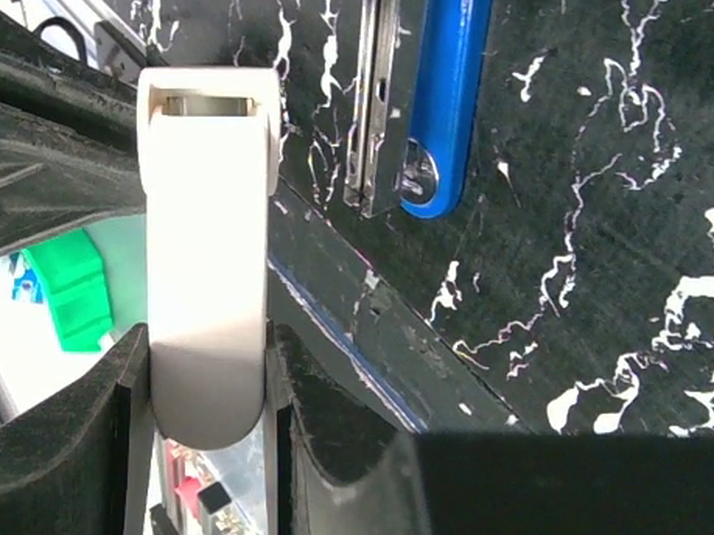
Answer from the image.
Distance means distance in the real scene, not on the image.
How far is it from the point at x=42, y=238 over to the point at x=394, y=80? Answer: 12.4 cm
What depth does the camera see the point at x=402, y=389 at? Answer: 36.6 cm
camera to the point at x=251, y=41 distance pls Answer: 33.9 cm
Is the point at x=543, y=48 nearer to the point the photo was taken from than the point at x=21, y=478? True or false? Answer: false
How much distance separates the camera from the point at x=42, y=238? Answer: 18.4 cm
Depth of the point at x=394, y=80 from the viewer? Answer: 22.9 cm
